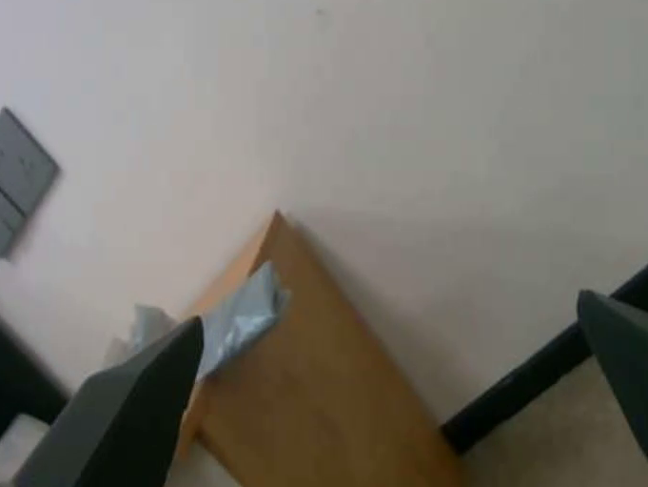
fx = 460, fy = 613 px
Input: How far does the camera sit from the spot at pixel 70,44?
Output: about 62.7 cm
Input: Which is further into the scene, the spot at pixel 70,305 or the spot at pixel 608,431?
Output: the spot at pixel 70,305
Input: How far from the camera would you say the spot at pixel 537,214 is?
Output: about 61.3 cm
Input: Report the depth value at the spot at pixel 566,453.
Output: about 60.7 cm
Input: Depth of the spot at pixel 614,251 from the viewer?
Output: about 61.5 cm
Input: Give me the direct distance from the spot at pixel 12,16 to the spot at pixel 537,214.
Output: about 71.2 cm
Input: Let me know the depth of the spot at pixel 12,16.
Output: about 62.5 cm
